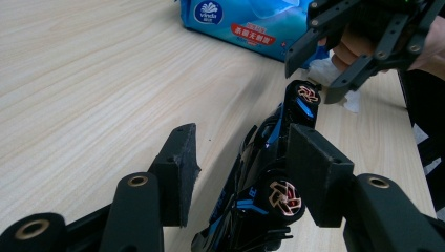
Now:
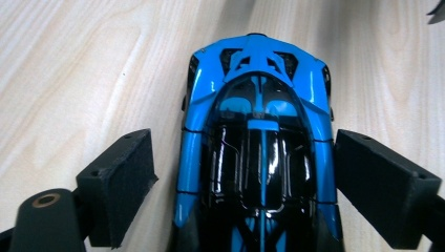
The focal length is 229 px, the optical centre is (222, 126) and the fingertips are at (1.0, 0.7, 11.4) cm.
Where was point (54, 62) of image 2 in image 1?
[186, 88]
